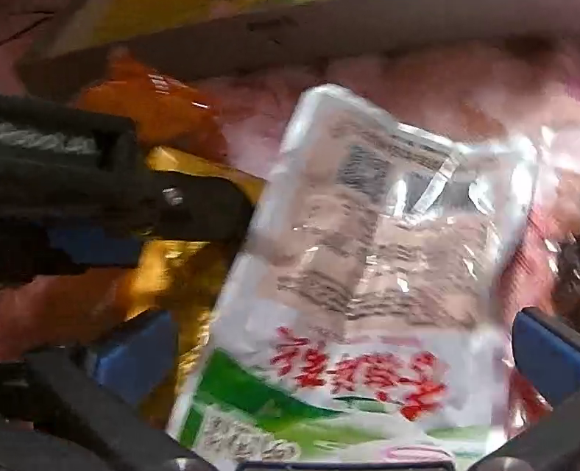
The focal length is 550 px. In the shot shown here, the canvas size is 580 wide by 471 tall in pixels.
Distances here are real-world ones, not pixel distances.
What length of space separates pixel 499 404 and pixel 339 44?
0.18m

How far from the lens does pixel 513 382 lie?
0.14 meters

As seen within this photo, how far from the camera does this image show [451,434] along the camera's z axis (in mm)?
143

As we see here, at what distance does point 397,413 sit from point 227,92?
183mm

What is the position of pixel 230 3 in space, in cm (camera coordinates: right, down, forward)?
(-3.8, -13.8, 30.8)

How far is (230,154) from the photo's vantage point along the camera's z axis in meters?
0.24

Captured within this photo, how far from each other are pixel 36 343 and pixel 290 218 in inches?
4.65

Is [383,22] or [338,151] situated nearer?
[338,151]

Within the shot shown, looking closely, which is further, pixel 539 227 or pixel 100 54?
pixel 100 54

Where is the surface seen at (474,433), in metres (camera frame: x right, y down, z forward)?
(0.049, 0.056, 0.140)

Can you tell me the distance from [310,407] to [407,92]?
14.3 cm

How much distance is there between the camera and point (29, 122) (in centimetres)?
10.5

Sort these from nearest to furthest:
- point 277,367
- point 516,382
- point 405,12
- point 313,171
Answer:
point 516,382 → point 277,367 → point 313,171 → point 405,12

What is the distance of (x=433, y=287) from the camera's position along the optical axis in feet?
0.55

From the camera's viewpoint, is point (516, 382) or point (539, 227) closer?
point (516, 382)

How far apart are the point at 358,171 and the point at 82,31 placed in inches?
10.84

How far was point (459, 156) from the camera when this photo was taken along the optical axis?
0.678ft

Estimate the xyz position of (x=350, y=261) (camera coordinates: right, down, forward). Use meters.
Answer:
(0.021, 0.009, 0.190)

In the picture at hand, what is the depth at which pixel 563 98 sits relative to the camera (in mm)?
203

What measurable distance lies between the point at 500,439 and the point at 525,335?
0.03m

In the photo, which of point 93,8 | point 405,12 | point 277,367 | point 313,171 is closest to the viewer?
point 277,367

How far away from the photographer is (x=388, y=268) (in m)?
0.18

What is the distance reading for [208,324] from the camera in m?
0.17
